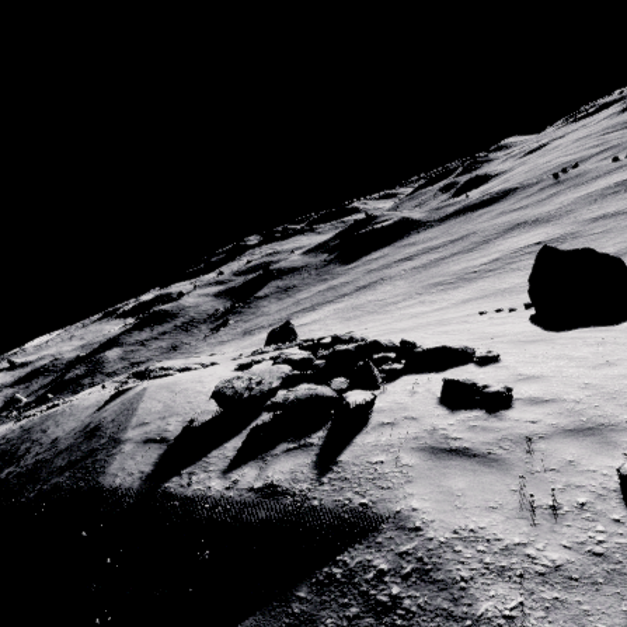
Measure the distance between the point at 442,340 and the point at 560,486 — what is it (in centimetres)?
854

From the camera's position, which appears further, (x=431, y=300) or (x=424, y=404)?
(x=431, y=300)

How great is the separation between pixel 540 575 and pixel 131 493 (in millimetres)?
5956

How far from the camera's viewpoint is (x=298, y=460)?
643cm

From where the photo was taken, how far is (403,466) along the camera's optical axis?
18.1 feet

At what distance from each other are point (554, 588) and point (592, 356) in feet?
19.7

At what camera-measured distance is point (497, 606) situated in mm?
3350

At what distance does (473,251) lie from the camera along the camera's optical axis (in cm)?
6878

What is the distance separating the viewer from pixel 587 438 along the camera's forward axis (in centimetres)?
529

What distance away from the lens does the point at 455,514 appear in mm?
4437

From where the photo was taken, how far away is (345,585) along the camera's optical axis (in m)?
4.20

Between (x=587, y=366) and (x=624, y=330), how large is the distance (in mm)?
3002

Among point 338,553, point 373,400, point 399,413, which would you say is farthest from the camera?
point 373,400

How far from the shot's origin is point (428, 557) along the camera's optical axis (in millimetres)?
4027

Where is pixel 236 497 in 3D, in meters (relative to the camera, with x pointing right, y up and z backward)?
(-1.00, -2.47, -6.02)

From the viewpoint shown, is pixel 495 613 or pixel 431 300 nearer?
pixel 495 613

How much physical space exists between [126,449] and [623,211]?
6275 cm

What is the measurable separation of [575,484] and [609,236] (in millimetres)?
49156

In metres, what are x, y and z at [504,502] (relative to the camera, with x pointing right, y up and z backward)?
(1.99, -1.97, -4.44)

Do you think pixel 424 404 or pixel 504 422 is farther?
pixel 424 404

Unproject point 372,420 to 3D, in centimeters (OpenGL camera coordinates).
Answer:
(97, -173, -709)

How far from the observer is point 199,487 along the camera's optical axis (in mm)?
6528

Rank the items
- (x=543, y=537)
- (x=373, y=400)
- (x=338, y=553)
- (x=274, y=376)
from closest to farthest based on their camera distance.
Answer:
(x=543, y=537) < (x=338, y=553) < (x=373, y=400) < (x=274, y=376)
